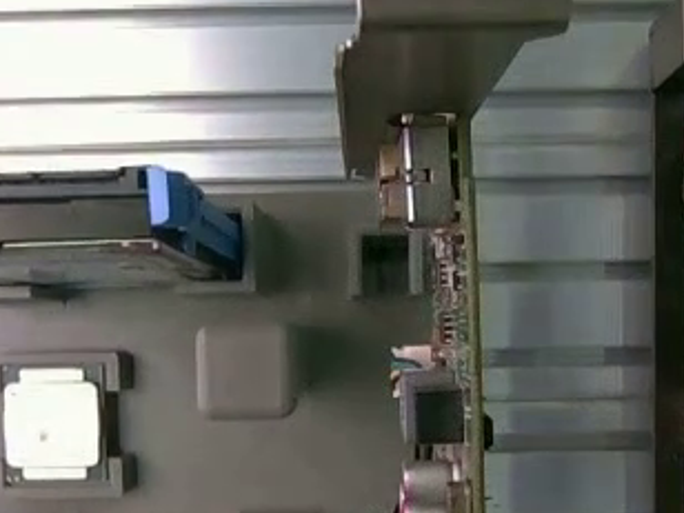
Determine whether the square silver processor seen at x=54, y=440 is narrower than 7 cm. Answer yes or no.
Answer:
yes
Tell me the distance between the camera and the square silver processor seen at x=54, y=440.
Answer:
approx. 38.8 cm
